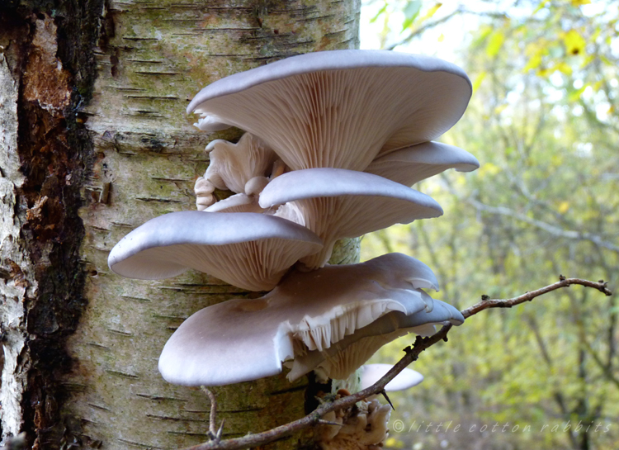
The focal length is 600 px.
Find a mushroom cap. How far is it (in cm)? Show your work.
Location: (341, 104)
Edge pixels: (187, 111), (470, 97)
Span in pixels = √((470 − 187)² + (111 − 97)²) = 283 px
Actual span ≈ 11.6 cm
Distance from the camera = focal length × actual span ÷ span in pixels = 600 × 11.6 ÷ 283 = 24.6 cm
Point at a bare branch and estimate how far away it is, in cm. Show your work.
Location: (533, 294)
Edge pixels: (462, 312), (606, 282)
Span in pixels = √((606 − 462)² + (312 − 282)²) = 147 px
Actual span ≈ 7.3 cm
Distance from the camera = focal length × actual span ÷ span in pixels = 600 × 7.3 ÷ 147 = 29.8 cm
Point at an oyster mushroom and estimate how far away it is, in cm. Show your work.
Location: (293, 320)
Edge pixels: (159, 367), (429, 271)
Span in pixels = √((429 − 159)² + (367 − 271)²) = 287 px
Actual span ≈ 11.5 cm
Distance from the camera = focal length × actual span ÷ span in pixels = 600 × 11.5 ÷ 287 = 24.0 cm
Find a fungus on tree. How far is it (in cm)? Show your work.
Location: (307, 212)
Edge pixels: (205, 384), (403, 54)
Span in pixels = √((403 − 205)² + (384 − 54)²) = 385 px
Actual span ≈ 15.9 cm
Distance from the camera = focal length × actual span ÷ span in pixels = 600 × 15.9 ÷ 385 = 24.8 cm
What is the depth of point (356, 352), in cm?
27.7
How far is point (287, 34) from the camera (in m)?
0.279
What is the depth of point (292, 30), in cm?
27.9
